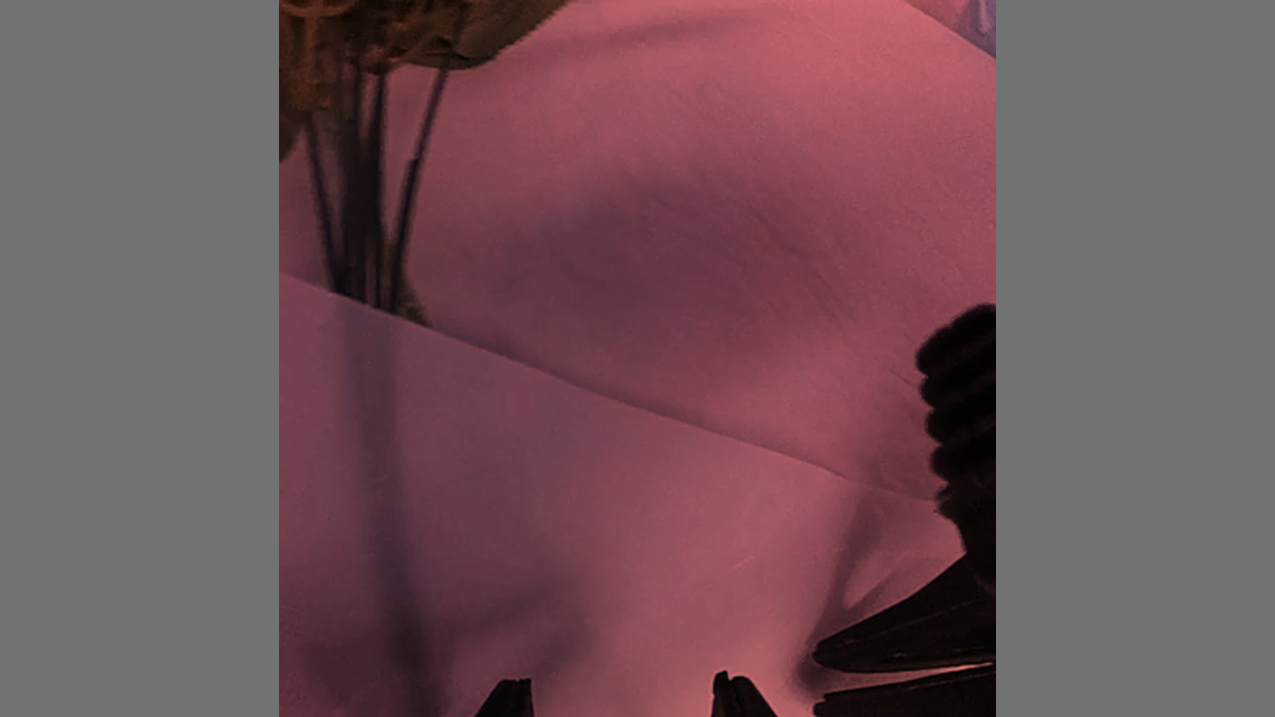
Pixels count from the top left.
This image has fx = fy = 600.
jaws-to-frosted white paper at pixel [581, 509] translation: left: 0.009 m, up: 0.002 m, forward: 0.055 m
